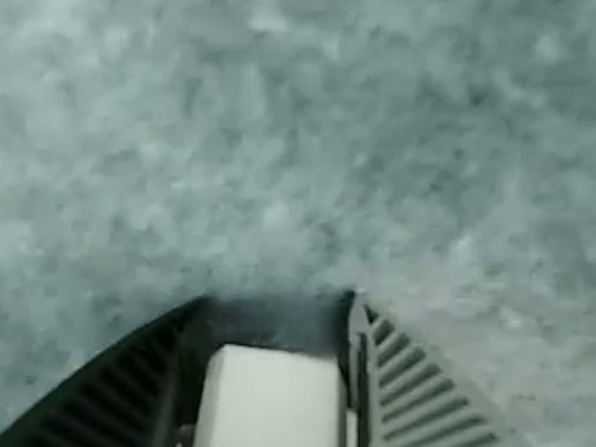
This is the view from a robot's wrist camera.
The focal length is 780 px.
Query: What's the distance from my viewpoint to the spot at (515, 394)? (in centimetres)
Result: 13.2
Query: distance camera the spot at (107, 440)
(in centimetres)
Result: 9.8
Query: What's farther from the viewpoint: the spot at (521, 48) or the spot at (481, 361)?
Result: spot at (481, 361)
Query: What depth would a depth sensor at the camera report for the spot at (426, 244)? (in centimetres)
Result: 11.6
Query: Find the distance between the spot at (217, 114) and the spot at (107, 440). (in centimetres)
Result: 4.5
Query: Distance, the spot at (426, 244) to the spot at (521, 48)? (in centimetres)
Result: 3.1
